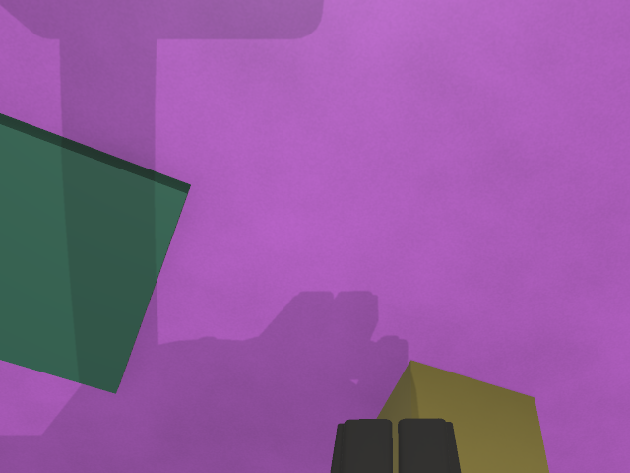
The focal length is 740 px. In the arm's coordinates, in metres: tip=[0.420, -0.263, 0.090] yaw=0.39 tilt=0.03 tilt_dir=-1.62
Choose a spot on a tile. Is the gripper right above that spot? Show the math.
Tile: pixel (70, 251)
Spot straight below the gripper: (396, 218)
Gap right in the picture: about -0.092 m
Gap up in the picture: about -0.008 m
Picture right, in the arm's axes = (cos(yaw), sin(yaw)) = (cos(0.39), sin(0.39)) = (0.925, 0.380)
Picture up, in the arm's axes = (-sin(yaw), cos(yaw)) = (-0.380, 0.925)
Move = gap right * picture right + gap up * picture up = -0.092 * (0.925, 0.380) + (-0.008) * (-0.380, 0.925) = (-0.082, -0.042) m
New position = tip + move = (0.420, -0.263) + (-0.082, -0.042) = (0.338, -0.305) m
Distance to move = sqrt((-0.082)^2 + (-0.042)^2) = 0.092 m
Lined up (within 0.02 m)? 0.092 >= 0.02, so no
